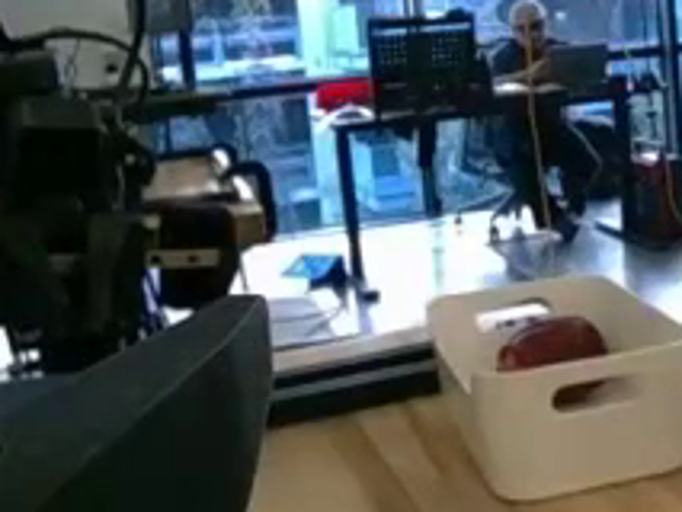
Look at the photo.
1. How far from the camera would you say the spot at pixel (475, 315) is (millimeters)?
Approx. 715mm.
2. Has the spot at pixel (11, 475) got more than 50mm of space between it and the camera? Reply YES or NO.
YES.
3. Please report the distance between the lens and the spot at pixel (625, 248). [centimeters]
Approx. 414.6cm.
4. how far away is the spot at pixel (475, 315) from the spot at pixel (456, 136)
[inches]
Approx. 127.5in.
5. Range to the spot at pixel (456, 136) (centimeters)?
Approx. 389.7cm.
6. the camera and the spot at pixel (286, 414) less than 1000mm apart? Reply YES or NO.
YES.
